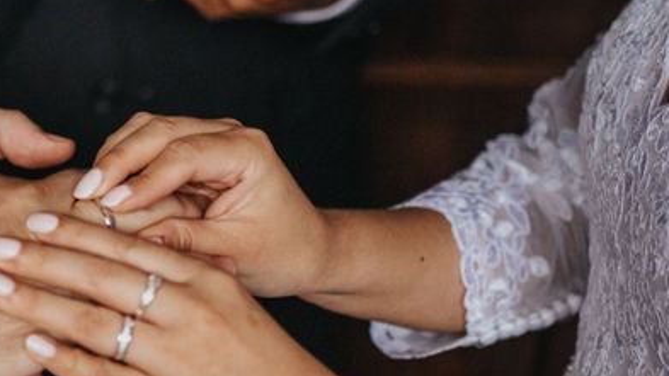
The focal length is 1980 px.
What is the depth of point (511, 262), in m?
1.047
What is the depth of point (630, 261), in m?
0.934
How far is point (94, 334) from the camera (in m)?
0.868
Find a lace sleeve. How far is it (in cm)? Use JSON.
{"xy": [514, 230], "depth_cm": 105.1}
